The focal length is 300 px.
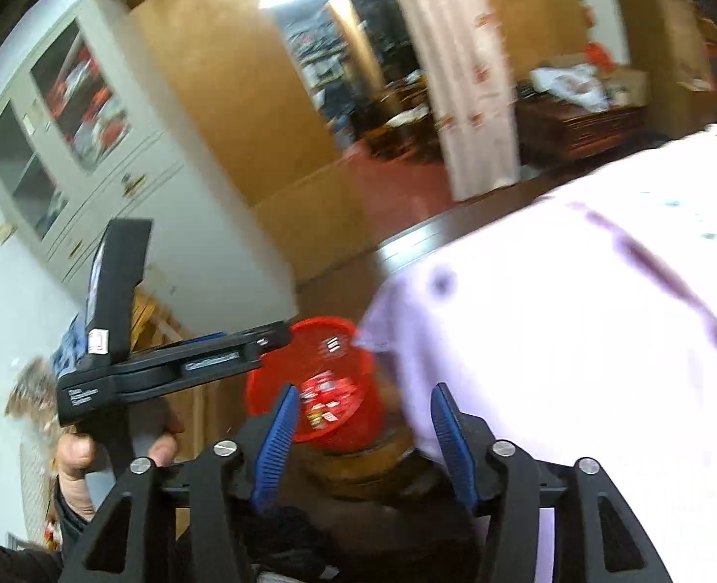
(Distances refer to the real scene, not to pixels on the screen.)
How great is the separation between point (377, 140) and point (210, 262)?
2581 mm

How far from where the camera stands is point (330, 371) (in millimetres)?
565

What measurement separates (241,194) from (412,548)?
1566 millimetres

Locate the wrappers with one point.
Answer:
(326,396)

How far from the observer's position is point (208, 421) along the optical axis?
103.1cm

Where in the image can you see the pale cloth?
[585, 348]

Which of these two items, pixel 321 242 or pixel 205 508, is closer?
pixel 205 508

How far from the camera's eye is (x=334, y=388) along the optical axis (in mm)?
539

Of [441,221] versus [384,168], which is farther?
[384,168]

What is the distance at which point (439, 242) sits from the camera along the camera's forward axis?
1.528 meters

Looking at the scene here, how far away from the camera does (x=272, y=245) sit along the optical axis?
60.28 inches

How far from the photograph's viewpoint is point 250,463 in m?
0.072

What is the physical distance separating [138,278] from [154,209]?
101.6cm

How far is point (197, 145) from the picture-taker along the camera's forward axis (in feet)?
3.268

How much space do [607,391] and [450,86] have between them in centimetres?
168.4

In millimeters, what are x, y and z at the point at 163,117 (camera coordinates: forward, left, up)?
(735, 651, 594)

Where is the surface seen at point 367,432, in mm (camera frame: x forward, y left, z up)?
(455, -13, -229)

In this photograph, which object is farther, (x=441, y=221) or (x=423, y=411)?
(x=441, y=221)

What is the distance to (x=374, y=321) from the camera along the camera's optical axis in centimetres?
26.9
